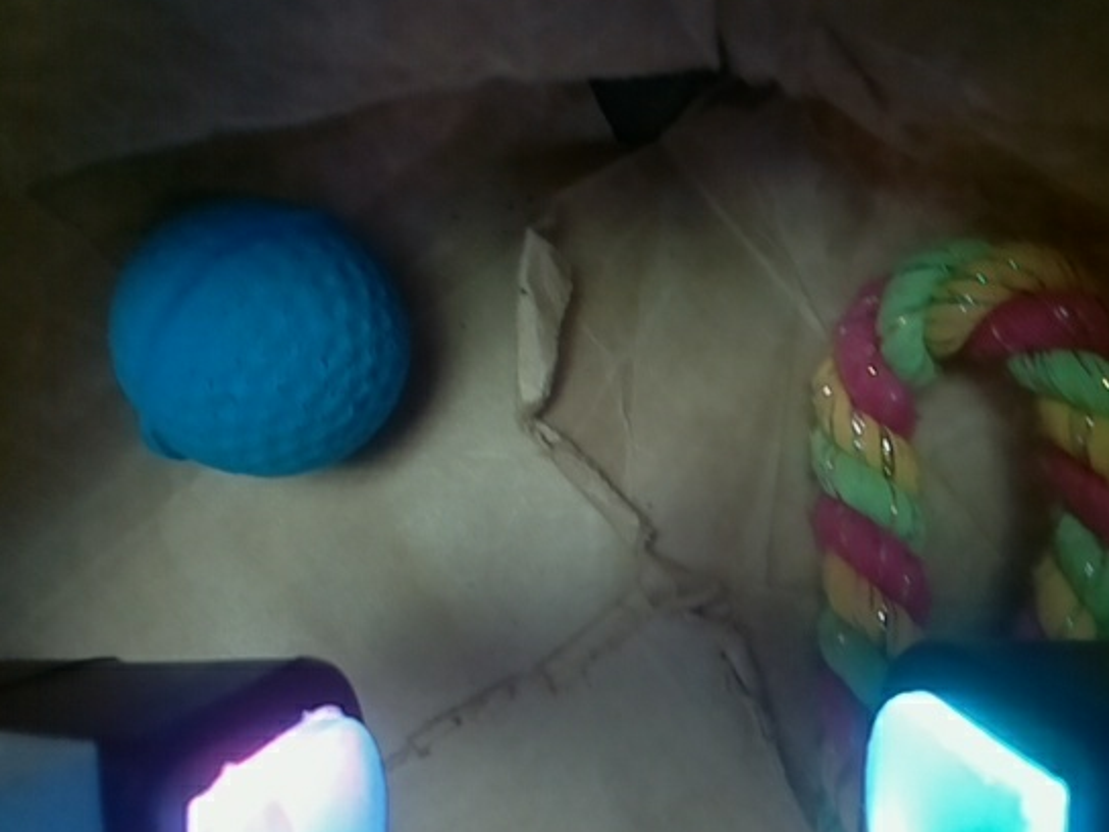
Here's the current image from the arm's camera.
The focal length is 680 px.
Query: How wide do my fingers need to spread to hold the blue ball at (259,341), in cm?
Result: Best guess: 4.0 cm.
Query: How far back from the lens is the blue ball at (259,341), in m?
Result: Depth: 0.086 m.
